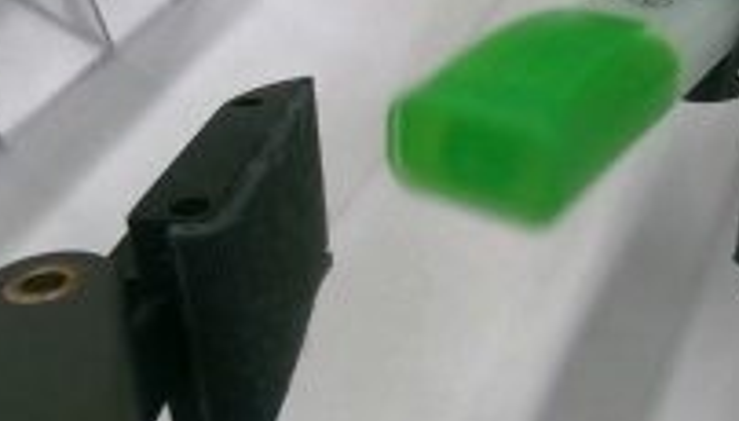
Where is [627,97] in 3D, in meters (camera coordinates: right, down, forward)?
(0.035, -0.015, 0.104)

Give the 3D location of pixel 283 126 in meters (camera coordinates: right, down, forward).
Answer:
(-0.010, -0.010, 0.100)

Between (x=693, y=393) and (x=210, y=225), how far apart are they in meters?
0.147

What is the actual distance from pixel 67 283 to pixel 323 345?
0.119 metres

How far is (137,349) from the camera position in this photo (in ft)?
0.266

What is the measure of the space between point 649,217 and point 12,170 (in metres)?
0.172

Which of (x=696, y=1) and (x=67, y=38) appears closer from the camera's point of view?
(x=696, y=1)

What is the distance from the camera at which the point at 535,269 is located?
20.6 centimetres

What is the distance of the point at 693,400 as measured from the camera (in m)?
0.185

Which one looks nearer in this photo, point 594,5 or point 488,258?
point 594,5

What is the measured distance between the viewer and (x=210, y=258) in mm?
83

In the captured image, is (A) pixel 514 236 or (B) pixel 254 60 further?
(B) pixel 254 60

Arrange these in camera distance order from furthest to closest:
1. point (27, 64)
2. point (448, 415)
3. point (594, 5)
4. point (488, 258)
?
point (27, 64), point (488, 258), point (448, 415), point (594, 5)

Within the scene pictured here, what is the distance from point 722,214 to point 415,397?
10.1cm

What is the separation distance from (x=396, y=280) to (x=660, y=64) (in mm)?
108

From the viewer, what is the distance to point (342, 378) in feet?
0.630

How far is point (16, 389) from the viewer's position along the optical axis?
0.069 metres

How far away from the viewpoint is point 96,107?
23.7 centimetres

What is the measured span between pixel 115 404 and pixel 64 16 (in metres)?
0.194

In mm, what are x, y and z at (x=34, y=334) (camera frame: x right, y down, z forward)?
(-29, 11, 75)

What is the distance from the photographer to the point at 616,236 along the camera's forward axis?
0.210m

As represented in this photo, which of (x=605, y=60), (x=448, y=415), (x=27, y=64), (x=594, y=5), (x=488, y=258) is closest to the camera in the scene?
(x=605, y=60)

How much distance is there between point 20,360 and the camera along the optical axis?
7.2 centimetres
